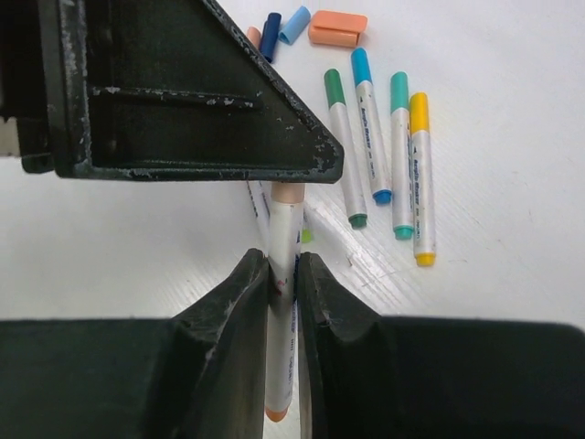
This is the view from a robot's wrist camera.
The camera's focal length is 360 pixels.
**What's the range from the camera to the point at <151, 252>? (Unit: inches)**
Around 10.5 inches

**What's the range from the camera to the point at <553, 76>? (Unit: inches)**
Around 9.9 inches

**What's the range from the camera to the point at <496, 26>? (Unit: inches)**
Around 10.6 inches

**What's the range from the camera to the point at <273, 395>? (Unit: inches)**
Around 5.9 inches

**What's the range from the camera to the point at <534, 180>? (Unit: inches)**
Around 9.3 inches

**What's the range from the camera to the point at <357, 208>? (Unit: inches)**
Around 9.4 inches

